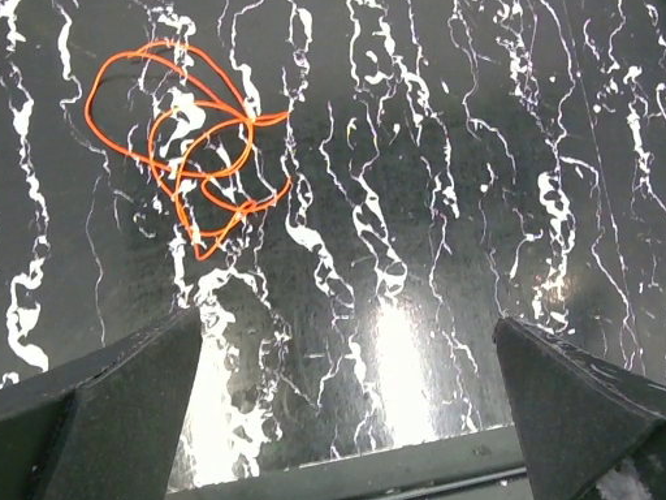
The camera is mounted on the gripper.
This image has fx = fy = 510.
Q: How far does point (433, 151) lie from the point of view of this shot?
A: 43.1 centimetres.
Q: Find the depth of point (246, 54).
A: 43.2 centimetres.
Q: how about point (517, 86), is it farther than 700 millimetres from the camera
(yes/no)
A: No.
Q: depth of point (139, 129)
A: 41.5 centimetres.
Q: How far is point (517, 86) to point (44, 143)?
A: 39.8 centimetres.
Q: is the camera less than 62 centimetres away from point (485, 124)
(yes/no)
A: Yes.
